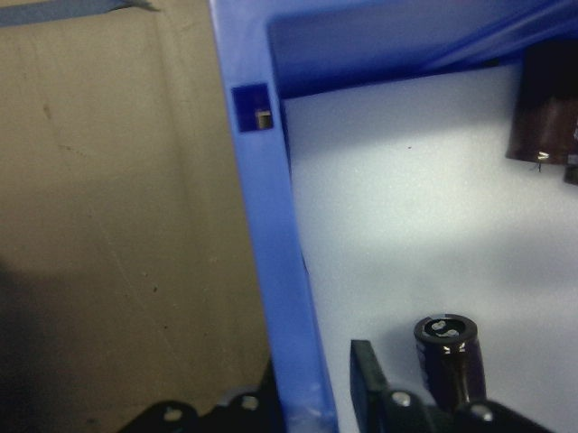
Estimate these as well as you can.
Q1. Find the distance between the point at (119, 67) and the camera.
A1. 22 cm

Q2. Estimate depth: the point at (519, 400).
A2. 26 cm

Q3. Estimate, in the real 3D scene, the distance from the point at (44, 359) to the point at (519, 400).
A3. 29 cm

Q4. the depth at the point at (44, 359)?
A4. 25 cm

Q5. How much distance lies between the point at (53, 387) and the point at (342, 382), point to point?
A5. 18 cm

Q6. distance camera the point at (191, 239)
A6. 24 cm

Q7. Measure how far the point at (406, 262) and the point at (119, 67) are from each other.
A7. 19 cm

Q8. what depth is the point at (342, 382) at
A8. 25 cm

